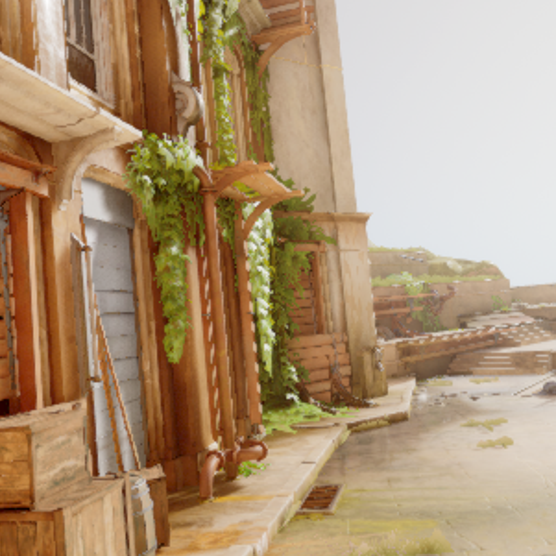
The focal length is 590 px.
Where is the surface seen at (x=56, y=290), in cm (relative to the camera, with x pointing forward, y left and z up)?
(579, 214, -12)

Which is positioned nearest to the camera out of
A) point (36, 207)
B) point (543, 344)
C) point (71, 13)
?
point (36, 207)

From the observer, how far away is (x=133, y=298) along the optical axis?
775 centimetres

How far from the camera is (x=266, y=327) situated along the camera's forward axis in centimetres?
1149

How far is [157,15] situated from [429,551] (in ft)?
24.5

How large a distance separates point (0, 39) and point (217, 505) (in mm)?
5463

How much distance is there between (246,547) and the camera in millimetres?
5404

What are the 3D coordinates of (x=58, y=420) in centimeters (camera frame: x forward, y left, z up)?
(430, 157, -102)

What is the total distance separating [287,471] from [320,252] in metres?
6.96

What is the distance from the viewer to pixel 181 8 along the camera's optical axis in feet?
28.0

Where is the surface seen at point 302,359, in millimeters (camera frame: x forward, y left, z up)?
(13545, -570, -1862)

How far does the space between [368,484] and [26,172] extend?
5.50 metres

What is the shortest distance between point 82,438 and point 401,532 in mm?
3318

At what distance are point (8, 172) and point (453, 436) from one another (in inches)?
314

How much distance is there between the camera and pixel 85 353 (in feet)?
19.7

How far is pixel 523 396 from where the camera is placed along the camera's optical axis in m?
13.3

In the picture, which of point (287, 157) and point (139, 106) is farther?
point (287, 157)

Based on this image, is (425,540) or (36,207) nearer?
(425,540)

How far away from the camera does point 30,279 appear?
5.42 meters

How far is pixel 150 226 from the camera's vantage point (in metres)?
7.62

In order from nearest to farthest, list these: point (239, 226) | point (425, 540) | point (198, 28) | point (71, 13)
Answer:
point (425, 540), point (71, 13), point (198, 28), point (239, 226)

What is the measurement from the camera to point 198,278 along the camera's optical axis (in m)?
8.90

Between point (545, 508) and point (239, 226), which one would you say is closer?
point (545, 508)
